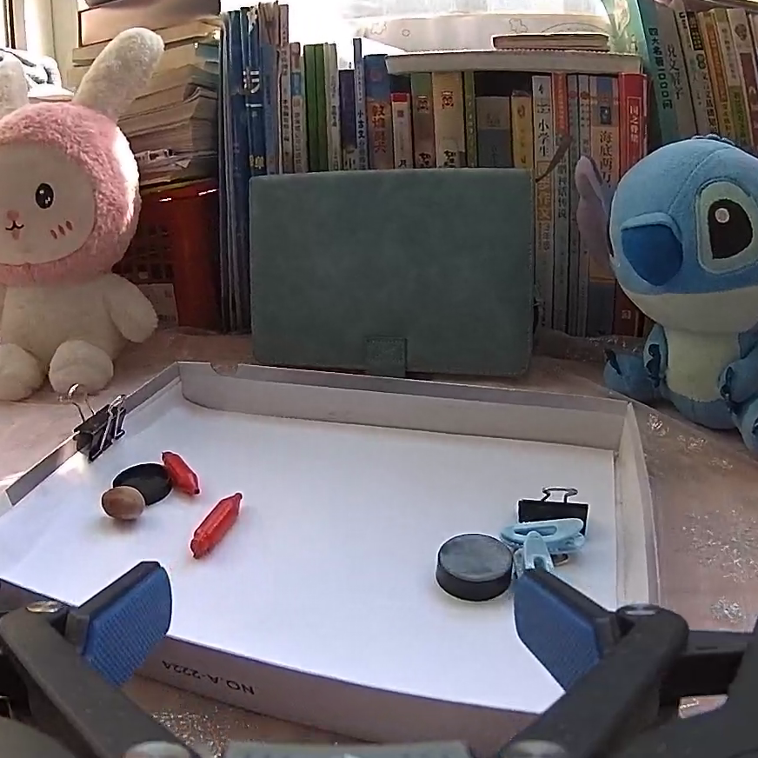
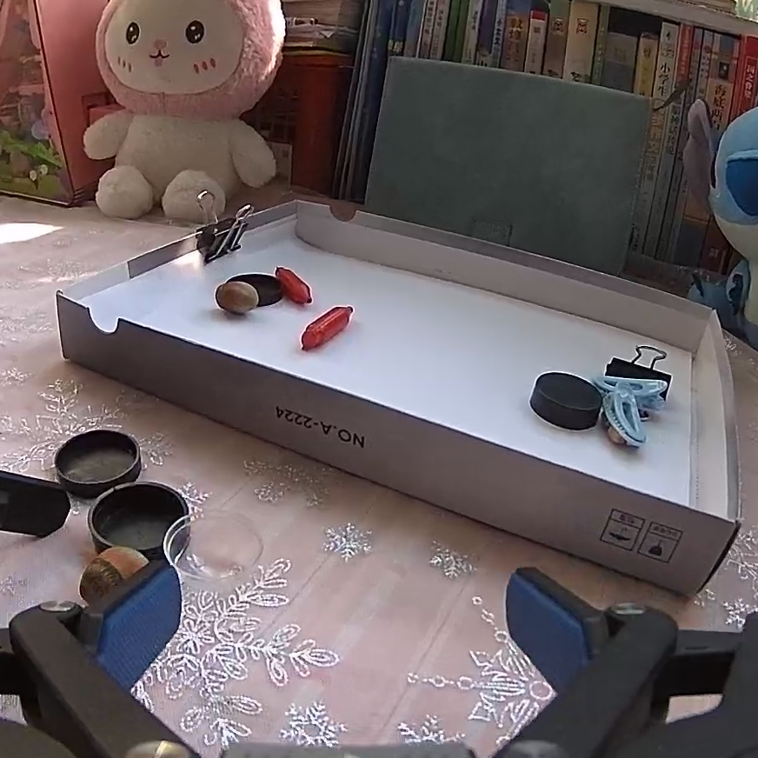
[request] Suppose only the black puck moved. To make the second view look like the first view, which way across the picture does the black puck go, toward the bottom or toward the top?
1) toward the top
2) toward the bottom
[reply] 2)
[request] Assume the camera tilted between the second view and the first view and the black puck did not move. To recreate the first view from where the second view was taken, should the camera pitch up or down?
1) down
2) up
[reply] 2)
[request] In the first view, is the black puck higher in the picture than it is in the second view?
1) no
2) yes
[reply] 1)
